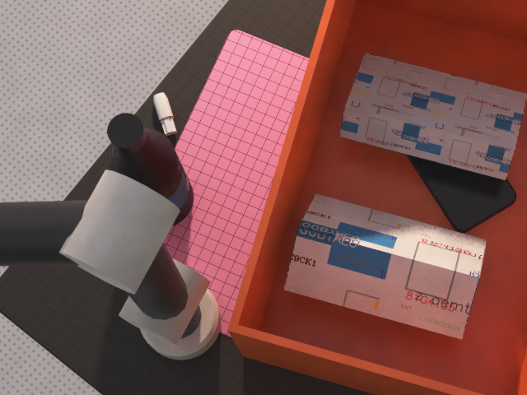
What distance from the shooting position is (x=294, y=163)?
4.083ft

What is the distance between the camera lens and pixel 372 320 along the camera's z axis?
4.323 ft

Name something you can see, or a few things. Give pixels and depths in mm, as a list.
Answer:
- plug (165,113): 1368 mm

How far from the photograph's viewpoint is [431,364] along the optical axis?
51.34 inches

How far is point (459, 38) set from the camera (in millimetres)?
1379

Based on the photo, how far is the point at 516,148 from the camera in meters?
1.348

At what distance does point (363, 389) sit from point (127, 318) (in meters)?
0.247

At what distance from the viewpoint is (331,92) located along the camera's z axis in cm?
137.4

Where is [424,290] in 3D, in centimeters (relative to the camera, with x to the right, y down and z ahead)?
(14.2, 8.2, 122.9)

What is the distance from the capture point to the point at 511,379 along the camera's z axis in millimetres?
1296

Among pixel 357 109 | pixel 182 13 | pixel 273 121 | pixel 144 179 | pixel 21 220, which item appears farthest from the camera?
pixel 182 13

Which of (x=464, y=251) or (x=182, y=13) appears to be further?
(x=182, y=13)

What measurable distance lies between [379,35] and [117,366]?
41.4 cm

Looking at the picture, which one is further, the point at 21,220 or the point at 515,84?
the point at 515,84

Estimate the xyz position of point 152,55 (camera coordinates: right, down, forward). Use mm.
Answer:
(-188, -241, 2367)

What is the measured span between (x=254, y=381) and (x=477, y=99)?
33.9cm

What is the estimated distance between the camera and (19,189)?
232.6 cm

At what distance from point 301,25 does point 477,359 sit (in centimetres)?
37.3
